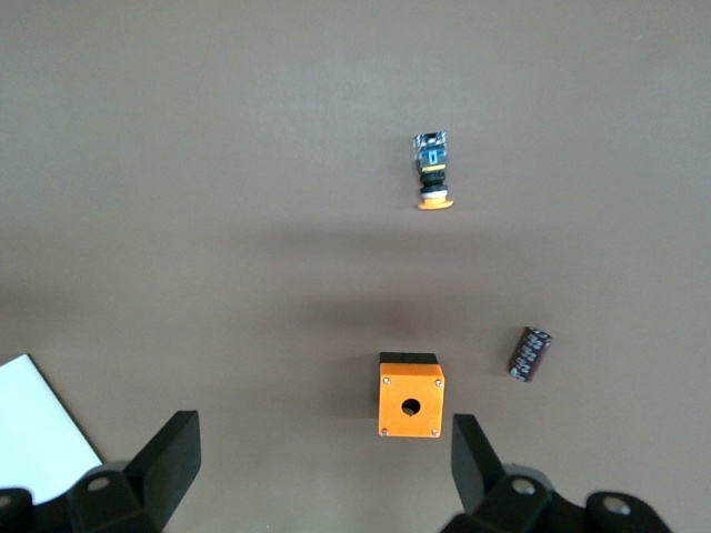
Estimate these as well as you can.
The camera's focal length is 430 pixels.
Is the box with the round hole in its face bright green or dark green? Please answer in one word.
Orange.
What's the cube seen at (409, 395)'s width? Round it. Tell me briefly.
My estimate is 7 cm.
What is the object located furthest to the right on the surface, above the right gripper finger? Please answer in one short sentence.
It is a small dark cylinder with pale printing, resembling a capacitor.
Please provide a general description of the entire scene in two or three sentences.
Several small objects rest on a plain greyish surface, including an orange box with a round hole, a blue and black component with a yellow end, and a dark cylinder with pale printing. A white flat item is partly visible at the left edge. Two black gripper fingers extend into view from the bottom corners.
